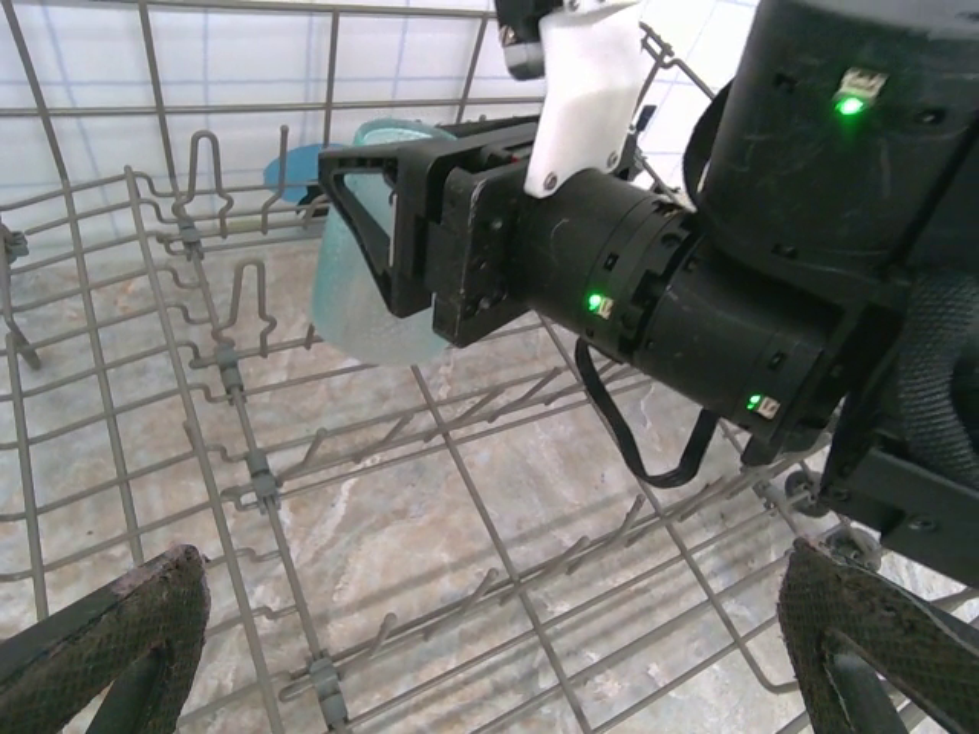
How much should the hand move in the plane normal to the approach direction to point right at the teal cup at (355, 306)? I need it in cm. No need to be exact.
left 7, down 4
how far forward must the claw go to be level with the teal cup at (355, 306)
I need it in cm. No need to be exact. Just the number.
21
